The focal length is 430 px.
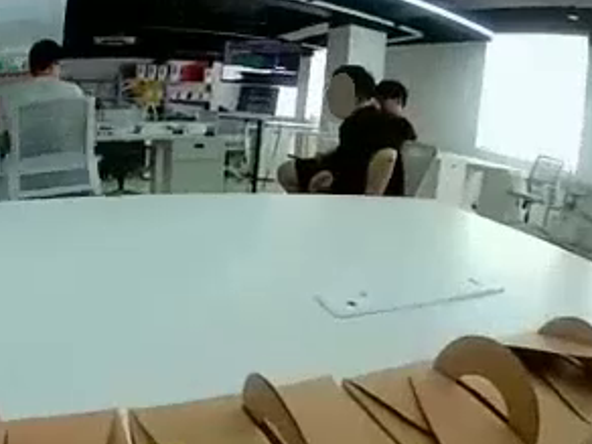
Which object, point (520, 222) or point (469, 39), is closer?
point (520, 222)

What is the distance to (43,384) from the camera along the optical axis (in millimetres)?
265

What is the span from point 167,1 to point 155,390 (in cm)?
583.1

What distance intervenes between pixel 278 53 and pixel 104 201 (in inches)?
101.05

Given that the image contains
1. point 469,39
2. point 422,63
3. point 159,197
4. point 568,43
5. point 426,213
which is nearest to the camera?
point 159,197

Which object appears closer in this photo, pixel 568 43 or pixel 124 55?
pixel 568 43

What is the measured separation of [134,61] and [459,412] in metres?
5.957

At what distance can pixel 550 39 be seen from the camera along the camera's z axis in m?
4.025

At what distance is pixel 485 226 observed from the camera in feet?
3.230

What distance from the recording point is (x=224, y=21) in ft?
18.228

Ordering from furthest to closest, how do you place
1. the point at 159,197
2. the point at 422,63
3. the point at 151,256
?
the point at 422,63
the point at 159,197
the point at 151,256

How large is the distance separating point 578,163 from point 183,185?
13.161 ft

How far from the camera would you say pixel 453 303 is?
1.677 ft

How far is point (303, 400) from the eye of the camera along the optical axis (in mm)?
159

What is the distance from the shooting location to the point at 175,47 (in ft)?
17.962

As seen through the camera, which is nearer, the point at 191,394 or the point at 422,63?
the point at 191,394

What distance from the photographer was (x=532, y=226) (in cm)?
403.4

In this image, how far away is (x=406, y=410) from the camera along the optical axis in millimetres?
167

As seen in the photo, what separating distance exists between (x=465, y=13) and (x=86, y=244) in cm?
519.9

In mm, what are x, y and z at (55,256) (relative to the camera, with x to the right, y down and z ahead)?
(-324, 42, 514)

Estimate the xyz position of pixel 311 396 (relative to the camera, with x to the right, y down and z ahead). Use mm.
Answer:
(7, 70, 163)

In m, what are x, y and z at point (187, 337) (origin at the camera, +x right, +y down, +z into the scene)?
(-0.098, 0.104, 0.370)

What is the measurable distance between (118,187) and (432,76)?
4.329 metres
